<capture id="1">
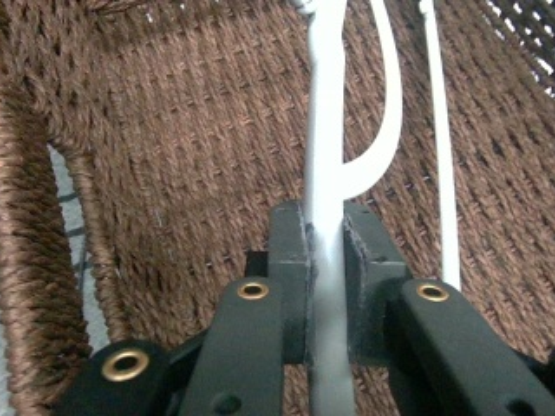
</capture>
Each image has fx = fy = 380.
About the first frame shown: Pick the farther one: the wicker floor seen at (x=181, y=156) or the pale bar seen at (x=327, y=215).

the wicker floor

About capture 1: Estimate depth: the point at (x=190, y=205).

21.3 centimeters

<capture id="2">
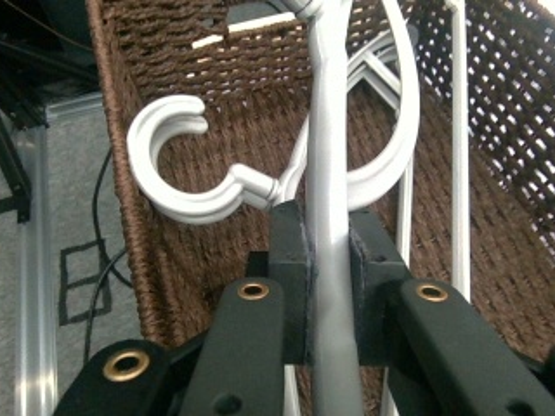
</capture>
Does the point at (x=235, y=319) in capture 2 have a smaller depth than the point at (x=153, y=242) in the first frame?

yes

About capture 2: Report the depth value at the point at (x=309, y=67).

34.2 centimeters

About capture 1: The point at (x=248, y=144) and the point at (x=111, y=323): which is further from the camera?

the point at (x=248, y=144)

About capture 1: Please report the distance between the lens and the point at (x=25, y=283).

8.4 centimeters

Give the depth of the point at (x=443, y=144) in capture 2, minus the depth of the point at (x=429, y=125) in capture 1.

9.3 centimeters

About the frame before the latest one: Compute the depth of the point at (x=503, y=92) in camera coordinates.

23.1 centimeters

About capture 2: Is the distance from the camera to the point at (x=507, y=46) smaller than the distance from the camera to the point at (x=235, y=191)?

no

